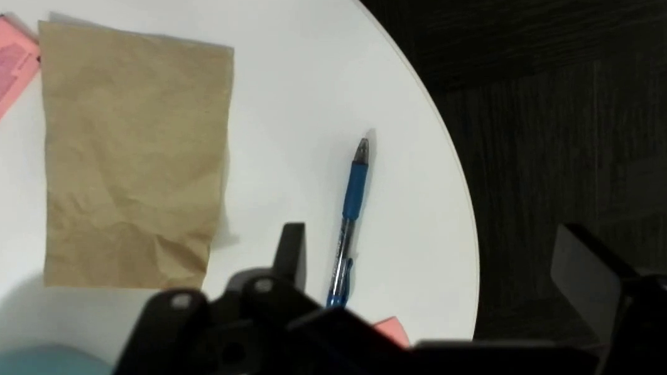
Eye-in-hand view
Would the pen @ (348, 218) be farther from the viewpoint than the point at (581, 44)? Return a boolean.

False

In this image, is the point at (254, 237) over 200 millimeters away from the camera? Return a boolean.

True

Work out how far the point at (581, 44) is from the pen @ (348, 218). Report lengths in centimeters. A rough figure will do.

96 centimeters.

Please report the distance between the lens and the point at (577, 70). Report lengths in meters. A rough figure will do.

1.04 meters.

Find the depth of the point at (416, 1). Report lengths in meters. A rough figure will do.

0.98 meters.

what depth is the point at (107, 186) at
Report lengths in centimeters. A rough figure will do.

29 centimeters.

